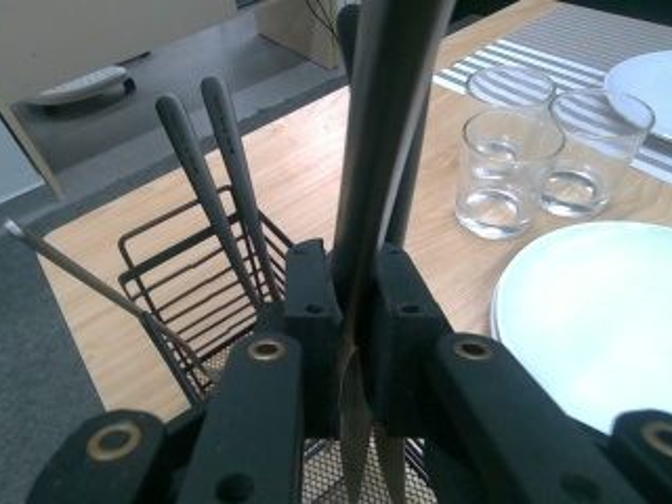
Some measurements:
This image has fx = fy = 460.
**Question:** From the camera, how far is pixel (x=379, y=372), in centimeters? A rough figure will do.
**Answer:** That's 8 cm.

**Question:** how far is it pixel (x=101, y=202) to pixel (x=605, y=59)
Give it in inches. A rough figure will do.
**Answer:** Looks like 53 in.

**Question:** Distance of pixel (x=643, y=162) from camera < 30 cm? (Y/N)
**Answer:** N

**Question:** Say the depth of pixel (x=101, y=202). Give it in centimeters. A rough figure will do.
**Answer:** 139 cm or so.

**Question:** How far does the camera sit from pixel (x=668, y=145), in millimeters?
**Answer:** Close to 467 mm.

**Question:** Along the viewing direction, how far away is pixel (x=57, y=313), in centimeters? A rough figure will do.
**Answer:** Looks like 111 cm.

